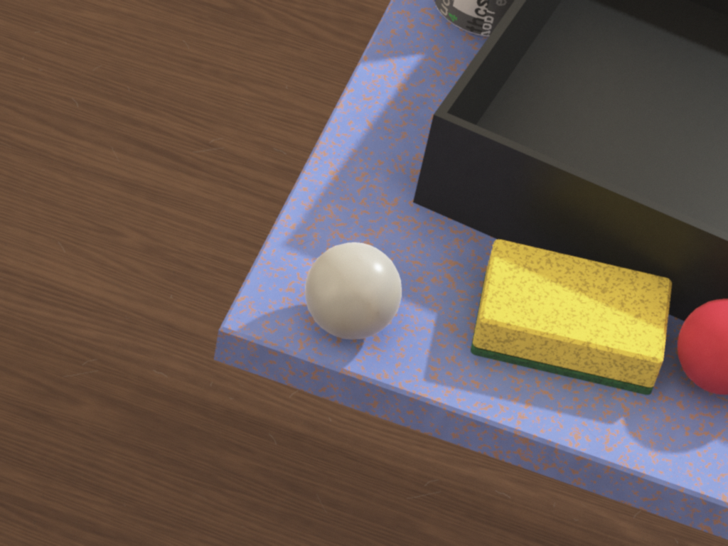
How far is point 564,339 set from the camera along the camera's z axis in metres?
1.414

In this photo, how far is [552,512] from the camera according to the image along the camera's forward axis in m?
2.387

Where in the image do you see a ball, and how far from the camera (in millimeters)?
[352,291], 1390 millimeters

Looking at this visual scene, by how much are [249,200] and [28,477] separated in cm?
45.8

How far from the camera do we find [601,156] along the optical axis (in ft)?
5.156

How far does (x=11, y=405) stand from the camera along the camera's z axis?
93.56 inches

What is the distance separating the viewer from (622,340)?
4.655 feet

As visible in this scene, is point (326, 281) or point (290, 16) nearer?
point (326, 281)

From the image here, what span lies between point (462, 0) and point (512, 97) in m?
0.078

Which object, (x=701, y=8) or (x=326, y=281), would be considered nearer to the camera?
(x=326, y=281)

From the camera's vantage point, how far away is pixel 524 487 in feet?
7.889

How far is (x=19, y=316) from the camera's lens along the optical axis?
2.460 meters

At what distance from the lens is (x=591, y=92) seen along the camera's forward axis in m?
1.615

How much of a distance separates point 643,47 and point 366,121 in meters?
0.218

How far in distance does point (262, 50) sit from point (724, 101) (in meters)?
1.235

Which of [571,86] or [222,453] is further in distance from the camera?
[222,453]

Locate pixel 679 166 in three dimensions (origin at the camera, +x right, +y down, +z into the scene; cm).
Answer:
(20.5, -7.0, 157.7)

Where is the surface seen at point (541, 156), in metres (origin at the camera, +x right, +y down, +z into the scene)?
(0.106, -0.070, 1.454)
